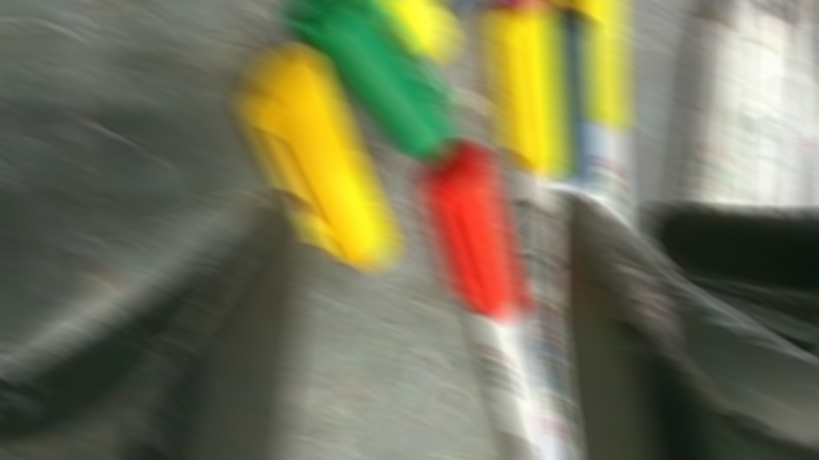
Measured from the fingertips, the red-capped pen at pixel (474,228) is 0.051 metres away.
